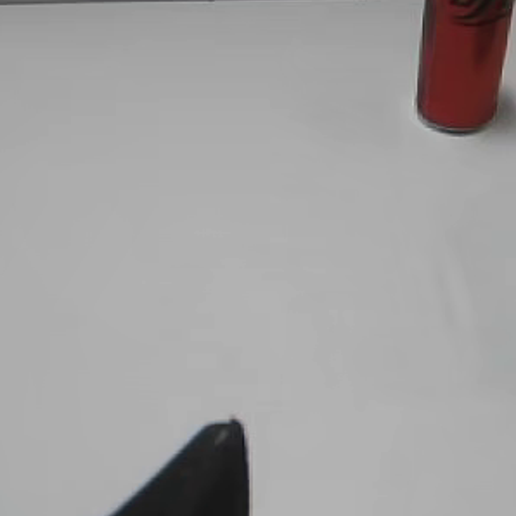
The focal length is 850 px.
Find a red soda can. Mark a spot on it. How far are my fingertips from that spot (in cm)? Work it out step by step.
Where the fingertips would meet: at (397, 481), depth ≈ 12.0 cm
Red soda can: at (471, 11), depth ≈ 49.5 cm
Forward = object depth - fingertip depth = 49.5 - 12.0 = 37.5 cm
Right of the fingertips ≈ 5.0 cm
Down from the fingertips ≈ -17.5 cm
Distance = sqrt(forward^2 + right^2 + down^2) = sqrt(37.5^2 + 5.0^2 + (-17.5)^2) = 41.7 cm
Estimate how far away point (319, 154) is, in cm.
52.3
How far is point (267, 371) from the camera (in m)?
0.410
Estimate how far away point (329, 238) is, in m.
0.472
